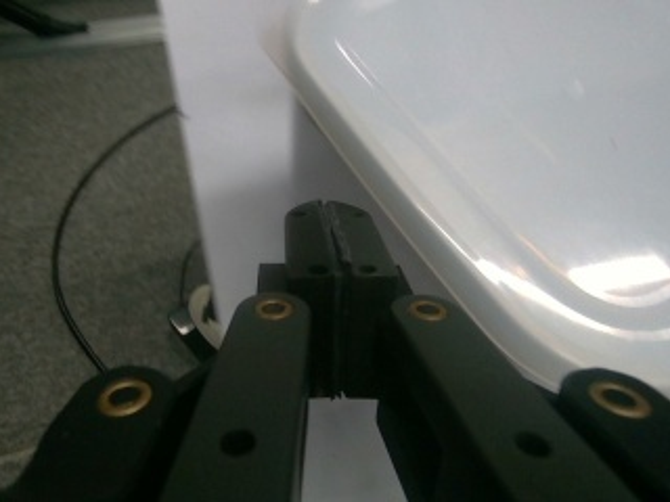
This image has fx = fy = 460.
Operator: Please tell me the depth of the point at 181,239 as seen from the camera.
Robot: 93.1cm
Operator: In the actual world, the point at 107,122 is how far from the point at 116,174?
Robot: 16.8cm
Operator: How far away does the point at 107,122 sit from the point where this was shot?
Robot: 106.0cm
